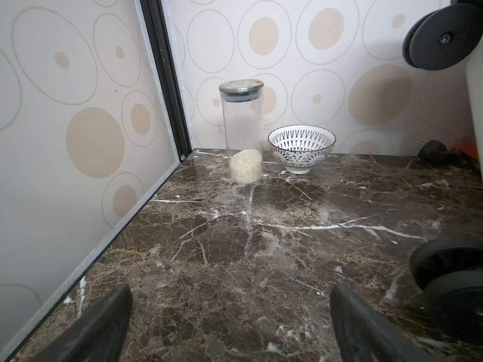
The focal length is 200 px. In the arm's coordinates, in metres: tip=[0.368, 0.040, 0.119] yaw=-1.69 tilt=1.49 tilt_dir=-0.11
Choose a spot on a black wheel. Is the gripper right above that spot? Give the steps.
Black wheel: pixel (469, 293)
Spot straight below the gripper: below the picture
Error right in the picture: about 0.153 m
Error up in the picture: about 0.022 m
Picture right, in the arm's axes = (cos(yaw), sin(yaw)) = (cos(-1.69), sin(-1.69)) = (-0.119, -0.993)
Picture up, in the arm's axes = (-sin(yaw), cos(yaw)) = (0.993, -0.119)
Move = error right * picture right + error up * picture up = 0.153 * (-0.119, -0.993) + 0.022 * (0.993, -0.119) = (0.004, -0.155) m
New position = tip + move = (0.368, 0.040) + (0.004, -0.155) = (0.372, -0.115) m
Length of the move = sqrt(0.004^2 + (-0.155)^2) = 0.155 m
Lined up (within 0.02 m)? 0.155 >= 0.02, so no
